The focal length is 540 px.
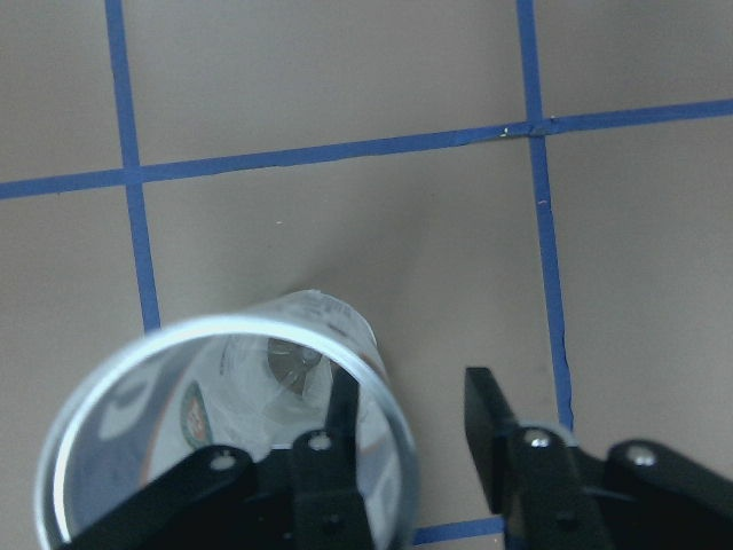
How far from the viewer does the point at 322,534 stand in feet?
0.281

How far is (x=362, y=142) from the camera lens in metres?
0.315

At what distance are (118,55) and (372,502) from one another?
11.14 inches

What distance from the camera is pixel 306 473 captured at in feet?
0.329

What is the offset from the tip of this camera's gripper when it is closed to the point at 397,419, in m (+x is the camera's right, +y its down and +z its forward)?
(-0.004, 0.014, 0.031)

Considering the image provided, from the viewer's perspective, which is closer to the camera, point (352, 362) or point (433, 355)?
point (352, 362)

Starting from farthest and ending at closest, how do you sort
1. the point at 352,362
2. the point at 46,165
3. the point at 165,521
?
the point at 46,165
the point at 352,362
the point at 165,521

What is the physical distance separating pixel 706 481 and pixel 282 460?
0.269 feet

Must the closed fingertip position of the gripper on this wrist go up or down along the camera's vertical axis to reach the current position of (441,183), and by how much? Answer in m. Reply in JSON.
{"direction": "up", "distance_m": 0.091}

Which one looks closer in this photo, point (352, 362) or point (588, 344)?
point (352, 362)

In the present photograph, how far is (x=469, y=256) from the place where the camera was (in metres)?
0.319

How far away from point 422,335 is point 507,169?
11.1cm

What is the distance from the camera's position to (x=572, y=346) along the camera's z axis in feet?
1.058

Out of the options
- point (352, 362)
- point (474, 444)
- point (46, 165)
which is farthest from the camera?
point (46, 165)

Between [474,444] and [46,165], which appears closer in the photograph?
[474,444]

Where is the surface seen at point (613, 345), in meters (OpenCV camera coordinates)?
(0.143, 0.044, 0.323)

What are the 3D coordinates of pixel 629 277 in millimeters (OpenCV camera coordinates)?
(153, 3, 323)

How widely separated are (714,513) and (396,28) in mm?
296

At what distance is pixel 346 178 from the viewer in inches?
12.42

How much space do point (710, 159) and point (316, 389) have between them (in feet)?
0.901

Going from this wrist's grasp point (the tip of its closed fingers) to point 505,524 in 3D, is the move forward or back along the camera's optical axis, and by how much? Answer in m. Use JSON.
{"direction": "back", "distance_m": 0.045}

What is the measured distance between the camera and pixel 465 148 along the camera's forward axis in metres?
0.318

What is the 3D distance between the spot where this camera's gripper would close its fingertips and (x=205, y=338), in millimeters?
147

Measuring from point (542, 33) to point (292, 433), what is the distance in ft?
0.908

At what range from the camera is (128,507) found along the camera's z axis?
9.5cm

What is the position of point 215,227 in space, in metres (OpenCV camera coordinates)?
(-0.093, -0.026, 0.313)

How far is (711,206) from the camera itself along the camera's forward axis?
0.325m
